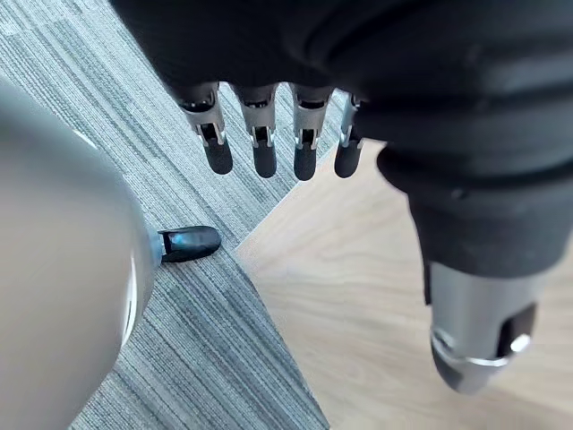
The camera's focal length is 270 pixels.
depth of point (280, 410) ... 0.559 meters
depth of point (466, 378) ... 0.075 meters
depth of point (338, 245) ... 0.243 meters
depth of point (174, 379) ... 0.508 meters
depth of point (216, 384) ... 0.530 meters
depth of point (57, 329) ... 0.159 meters
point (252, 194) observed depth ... 0.668 meters
